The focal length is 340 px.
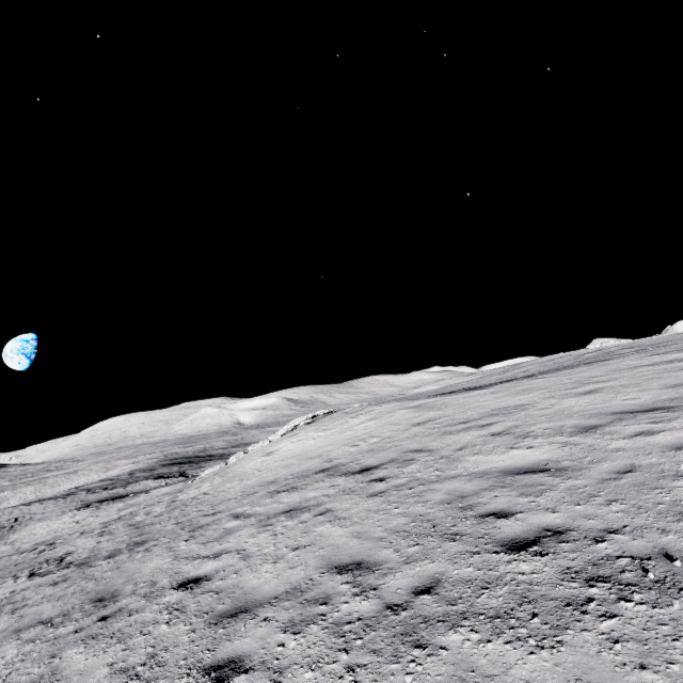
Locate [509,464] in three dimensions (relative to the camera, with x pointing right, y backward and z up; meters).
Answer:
(3.70, -7.51, -2.71)

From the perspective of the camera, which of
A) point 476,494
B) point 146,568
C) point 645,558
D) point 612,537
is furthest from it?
point 146,568

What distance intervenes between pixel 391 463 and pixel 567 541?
611 centimetres

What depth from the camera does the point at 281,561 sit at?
5.96m

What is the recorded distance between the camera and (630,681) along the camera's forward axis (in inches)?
91.7

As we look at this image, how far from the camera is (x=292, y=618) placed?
4.23 m

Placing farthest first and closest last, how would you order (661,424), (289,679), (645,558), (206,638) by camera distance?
(661,424)
(206,638)
(645,558)
(289,679)

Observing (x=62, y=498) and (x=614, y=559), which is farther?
(x=62, y=498)

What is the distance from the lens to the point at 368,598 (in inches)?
163

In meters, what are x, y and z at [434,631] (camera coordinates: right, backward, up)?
(0.90, -3.29, -2.80)

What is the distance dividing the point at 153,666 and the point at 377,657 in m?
2.96

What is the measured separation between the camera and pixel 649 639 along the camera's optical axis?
8.53 feet

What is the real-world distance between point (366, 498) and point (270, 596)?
335cm

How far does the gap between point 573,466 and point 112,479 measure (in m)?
82.7

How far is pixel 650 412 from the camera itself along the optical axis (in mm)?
8164

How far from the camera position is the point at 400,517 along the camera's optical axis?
20.6 feet

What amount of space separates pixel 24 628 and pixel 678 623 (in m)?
10.6

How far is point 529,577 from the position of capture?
369cm

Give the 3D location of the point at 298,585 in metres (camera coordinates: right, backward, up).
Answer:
(-0.63, -5.00, -3.57)

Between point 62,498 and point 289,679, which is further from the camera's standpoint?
point 62,498

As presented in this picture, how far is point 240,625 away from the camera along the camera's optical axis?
4422mm

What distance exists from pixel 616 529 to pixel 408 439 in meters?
8.19

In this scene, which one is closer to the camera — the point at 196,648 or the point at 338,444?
the point at 196,648
